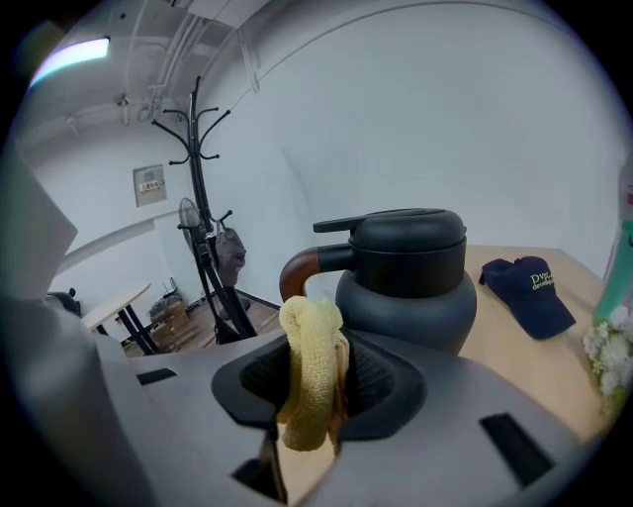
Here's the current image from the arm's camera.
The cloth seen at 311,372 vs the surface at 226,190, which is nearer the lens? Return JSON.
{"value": "cloth seen at 311,372"}
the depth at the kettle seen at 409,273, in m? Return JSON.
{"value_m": 0.084}
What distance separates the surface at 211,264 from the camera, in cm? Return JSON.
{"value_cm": 58.1}
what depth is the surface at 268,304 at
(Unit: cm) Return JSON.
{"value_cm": 173.4}
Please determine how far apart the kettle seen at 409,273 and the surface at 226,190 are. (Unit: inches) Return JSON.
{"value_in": 72.9}
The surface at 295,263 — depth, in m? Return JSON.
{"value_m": 0.120}
